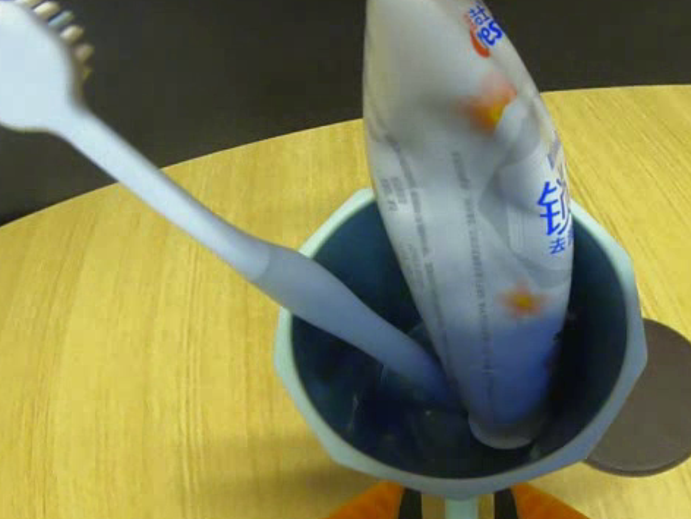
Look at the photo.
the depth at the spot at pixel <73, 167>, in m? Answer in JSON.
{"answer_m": 0.342}
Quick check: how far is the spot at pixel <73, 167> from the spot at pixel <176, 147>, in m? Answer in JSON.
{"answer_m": 0.100}
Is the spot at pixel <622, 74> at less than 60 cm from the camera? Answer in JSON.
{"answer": true}
